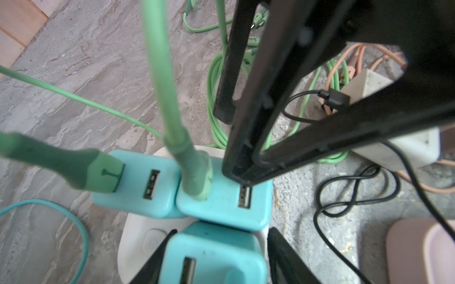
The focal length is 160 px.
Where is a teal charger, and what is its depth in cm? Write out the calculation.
Position in the image: (212, 253)
Opposite edges: (164, 252), (262, 252)
Size in pixels = 262 − 164 = 98 px
True size ≈ 3.8 cm
Distance from the camera = focal length × true size / size in pixels = 160 × 3.8 / 98 = 6.2 cm
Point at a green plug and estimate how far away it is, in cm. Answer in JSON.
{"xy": [90, 170], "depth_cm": 5.9}
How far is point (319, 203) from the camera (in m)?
0.13
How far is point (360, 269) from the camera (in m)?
0.12
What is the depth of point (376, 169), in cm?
13.8
